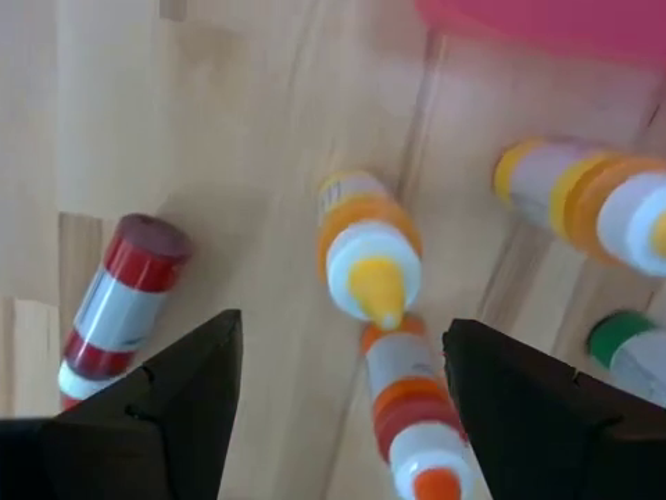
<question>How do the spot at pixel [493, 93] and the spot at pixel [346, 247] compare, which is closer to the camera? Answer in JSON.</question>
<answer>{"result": "spot at pixel [346, 247]"}</answer>
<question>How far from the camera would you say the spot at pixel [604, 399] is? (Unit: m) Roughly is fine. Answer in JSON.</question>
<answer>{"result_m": 0.07}</answer>
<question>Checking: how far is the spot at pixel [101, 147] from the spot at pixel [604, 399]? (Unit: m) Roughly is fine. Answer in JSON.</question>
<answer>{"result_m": 0.22}</answer>
